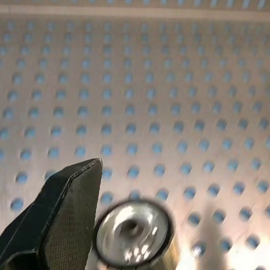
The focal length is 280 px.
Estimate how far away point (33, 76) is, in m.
0.191
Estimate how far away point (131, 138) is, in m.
0.171
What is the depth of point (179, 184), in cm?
15.8
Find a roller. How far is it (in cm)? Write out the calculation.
Pixel: (136, 246)
Opposite edges: (117, 268), (166, 210)
Apparent size = sqrt((166 - 117)**2 + (268 - 210)**2) = 76 px
Actual size ~ 3.0 cm
Depth = focal length * actual size / apparent size = 280 * 3.0 / 76 = 11.1 cm
